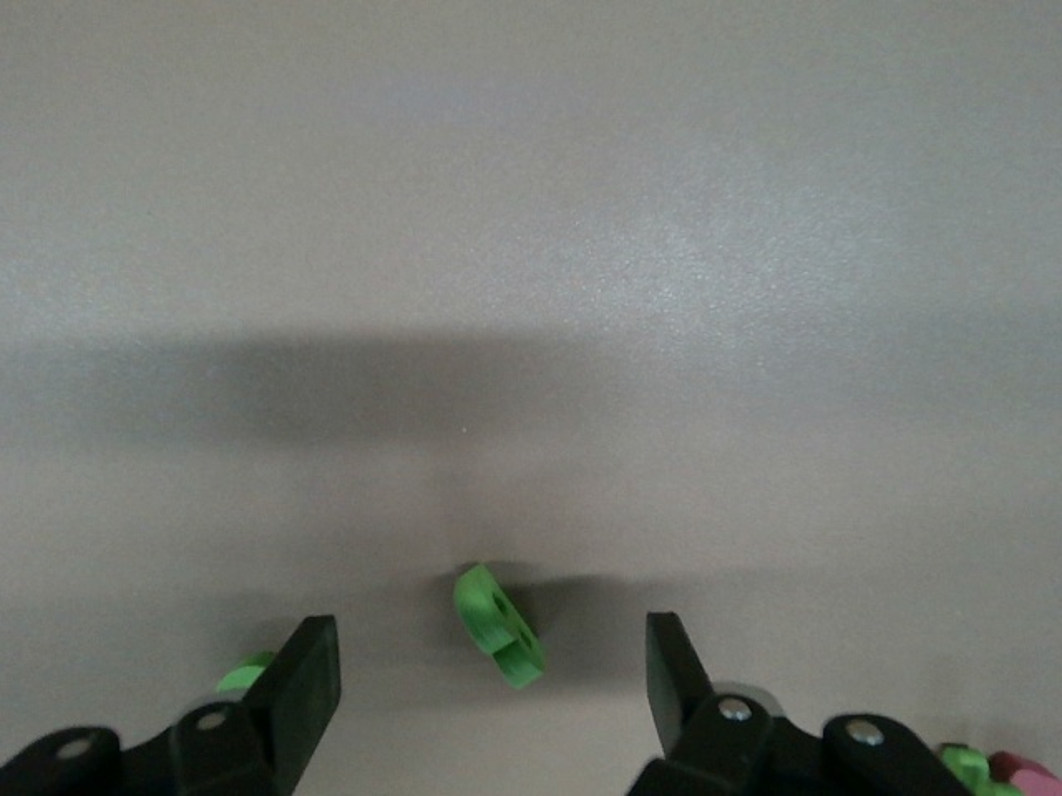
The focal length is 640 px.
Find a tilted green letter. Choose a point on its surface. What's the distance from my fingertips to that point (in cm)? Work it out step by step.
Where the fingertips would meet: at (492, 634), depth ≈ 16.4 cm
Tilted green letter: at (501, 626), depth ≈ 16.3 cm
Forward = object depth - fingertip depth = 16.3 - 16.4 = -0.1 cm
Right of the fingertips ≈ 0.2 cm
Down from the fingertips ≈ -0.2 cm
Straight-line distance = sqrt(forward^2 + right^2 + down^2) = sqrt((-0.1)^2 + 0.2^2 + (-0.2)^2) = 0.3 cm
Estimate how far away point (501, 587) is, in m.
0.18
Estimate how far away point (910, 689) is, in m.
0.18
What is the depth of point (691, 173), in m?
0.17
